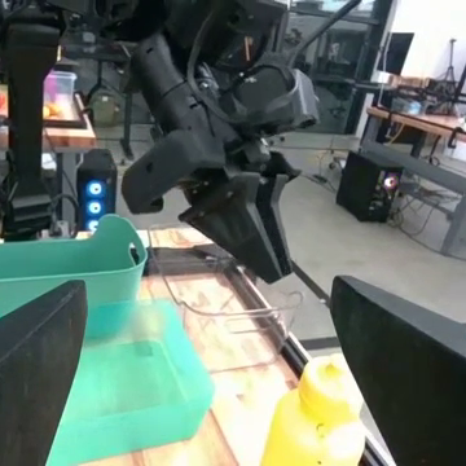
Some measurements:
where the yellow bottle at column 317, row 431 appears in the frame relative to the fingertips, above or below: below
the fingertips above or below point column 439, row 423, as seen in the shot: above
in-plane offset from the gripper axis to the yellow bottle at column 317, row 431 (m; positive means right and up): (+0.09, -0.20)
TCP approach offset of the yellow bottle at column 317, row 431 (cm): 15
